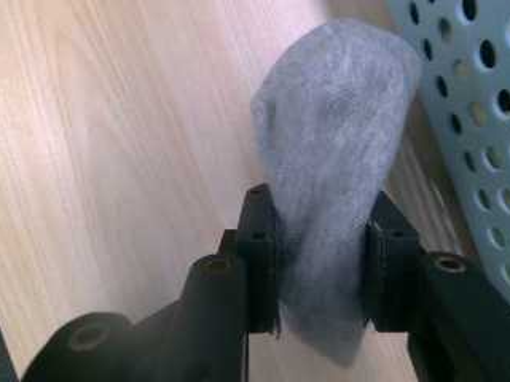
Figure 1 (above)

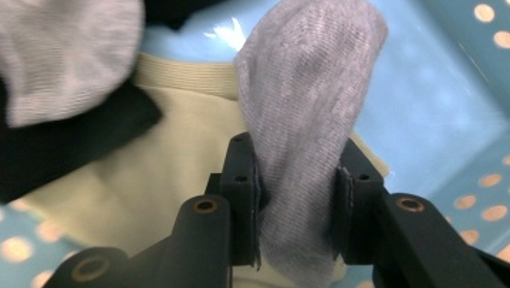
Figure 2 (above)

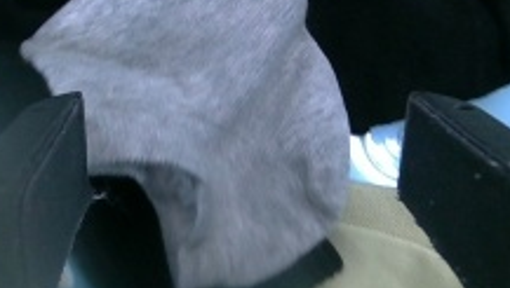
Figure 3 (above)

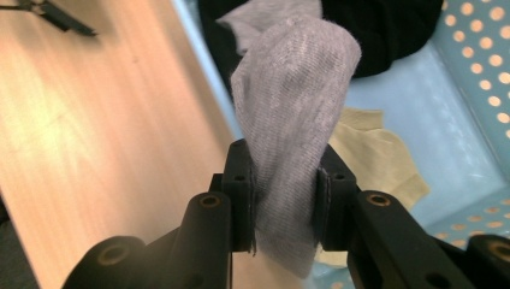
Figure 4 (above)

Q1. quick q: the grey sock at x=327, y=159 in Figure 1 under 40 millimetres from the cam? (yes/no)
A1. No.

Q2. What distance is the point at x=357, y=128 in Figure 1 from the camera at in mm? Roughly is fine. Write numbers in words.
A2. Eighty-one millimetres.

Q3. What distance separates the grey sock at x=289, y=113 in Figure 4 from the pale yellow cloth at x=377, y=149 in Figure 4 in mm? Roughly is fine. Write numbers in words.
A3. One hundred forty-five millimetres.

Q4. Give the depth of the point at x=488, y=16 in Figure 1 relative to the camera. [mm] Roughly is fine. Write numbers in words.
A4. Eighty-eight millimetres.

